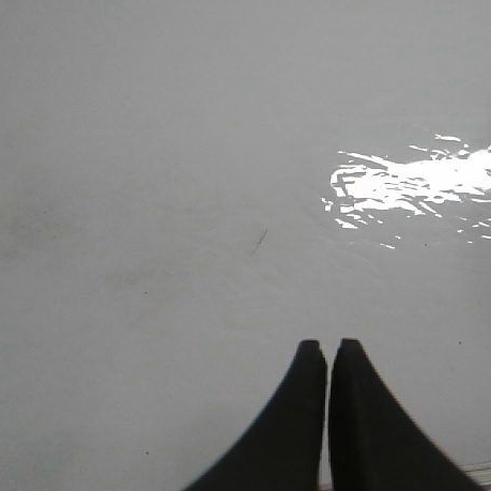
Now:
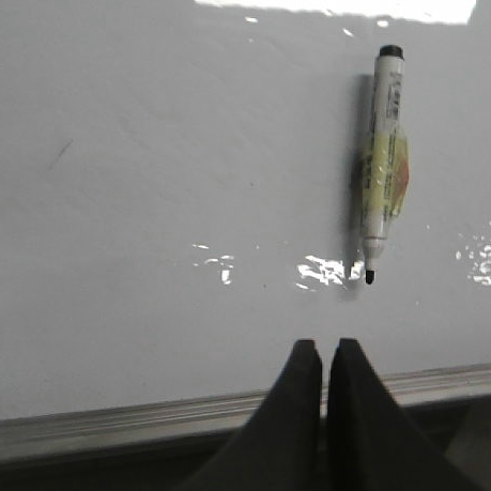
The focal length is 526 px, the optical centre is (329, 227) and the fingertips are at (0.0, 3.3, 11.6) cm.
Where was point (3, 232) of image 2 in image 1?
[219, 311]
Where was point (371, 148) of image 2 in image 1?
out of view
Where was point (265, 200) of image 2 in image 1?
[442, 258]
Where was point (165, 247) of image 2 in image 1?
[355, 312]
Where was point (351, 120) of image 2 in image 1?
out of view
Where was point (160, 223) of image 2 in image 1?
[348, 290]
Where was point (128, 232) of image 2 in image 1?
[320, 301]
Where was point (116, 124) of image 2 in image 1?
[300, 212]
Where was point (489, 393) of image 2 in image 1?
out of view
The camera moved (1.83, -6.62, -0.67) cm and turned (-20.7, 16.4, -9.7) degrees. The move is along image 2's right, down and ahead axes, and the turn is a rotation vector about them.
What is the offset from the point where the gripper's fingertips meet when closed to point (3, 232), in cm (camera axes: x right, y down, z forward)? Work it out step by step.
Match in image 1: (219, 311)
Lens distortion: small
Without the rotation = (219, 311) rotated by (20.7, -16.4, 9.7) degrees = (45, 80)
Parallax in y = 80 - 232 = -152 px
Pixels from centre = 80 - 227 = -147 px
Depth = (focal length × move down - pixels from centre × move ahead) / parallax = (526 × (-6.62) - (-147) × (-0.67)) / (-152) = (-3482.12 - 98.49) / (-152) = -3580.61 / (-152) = 23.6 cm
Right of the camera ≈ -14.4 cm
Down from the camera ≈ 0.2 cm
From the fingertips = (right, down, depth) - fingertips = (-14.4, 0.2, 23.6) - (0.0, 3.3, 11.6) = (-14.4, -3.1, 12.0) cm
Between the fingers? no
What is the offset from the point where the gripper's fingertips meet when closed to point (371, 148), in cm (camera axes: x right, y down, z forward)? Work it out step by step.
Match in image 1: out of view, so can't triangulate
Depth by eye ≈ 28.1 cm
Right of the camera = (x - centre x) × depth / focal length = (371 - 329) × 28.1 / 526 = 2.2 cm
Down from the camera = (y - centre y) × depth / focal length = (148 - 227) × 28.1 / 526 = -4.2 cm
From the fingertips = (right, down, depth) - fingertips = (2.2, -4.2, 28.1) - (0.0, 3.3, 11.6) = (2.2, -7.5, 16.5) cm
Between the fingers? no
